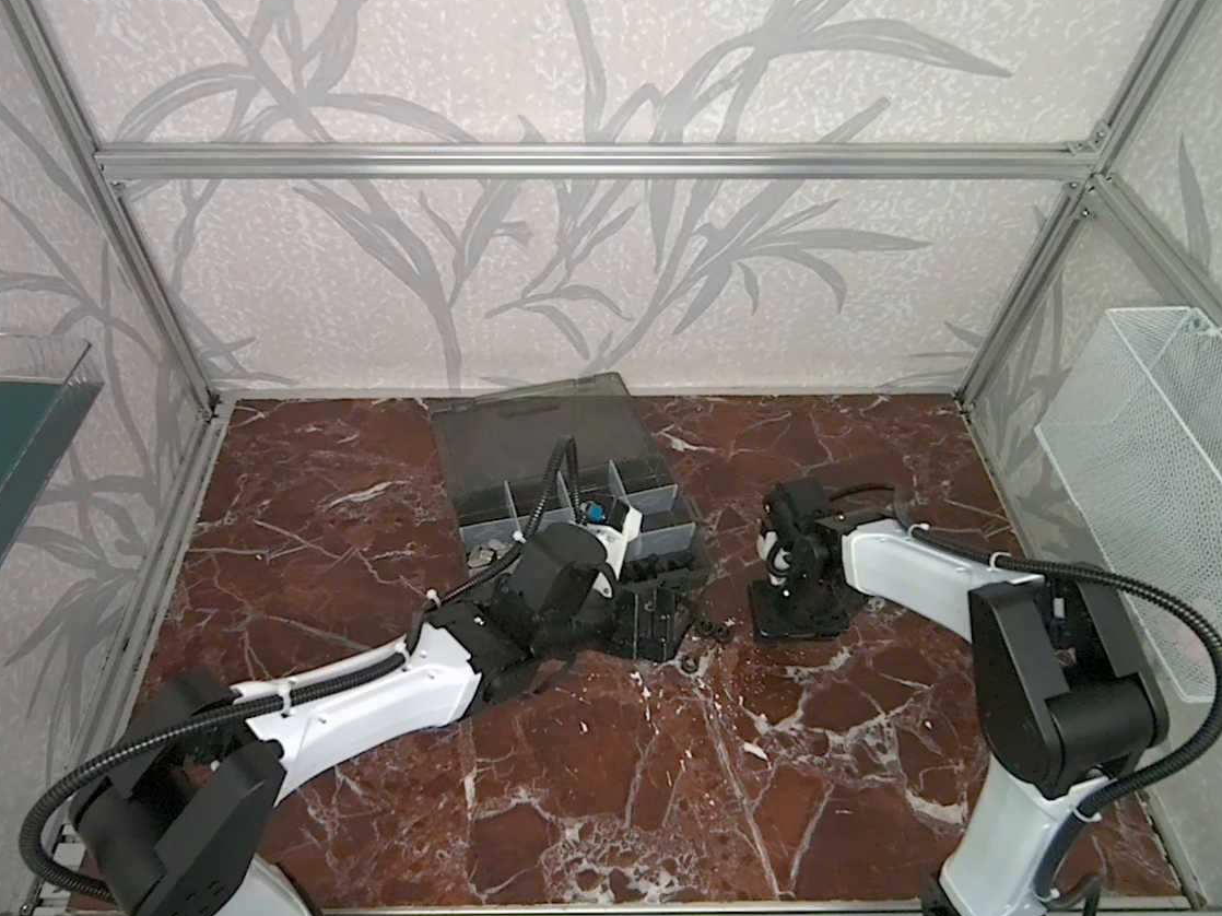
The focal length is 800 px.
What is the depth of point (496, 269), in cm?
111.5
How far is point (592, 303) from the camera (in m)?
1.17
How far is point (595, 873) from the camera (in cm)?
81.2
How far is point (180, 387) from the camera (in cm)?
122.3
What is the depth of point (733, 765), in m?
0.88
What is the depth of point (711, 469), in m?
1.15
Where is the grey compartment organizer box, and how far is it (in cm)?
(494, 488), 105.5 cm
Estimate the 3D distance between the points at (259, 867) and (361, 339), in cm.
80.7
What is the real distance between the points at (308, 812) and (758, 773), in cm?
48.4
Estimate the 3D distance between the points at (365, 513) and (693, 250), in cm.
57.3
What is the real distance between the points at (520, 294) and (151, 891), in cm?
87.8
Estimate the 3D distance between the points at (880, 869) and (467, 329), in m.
0.85
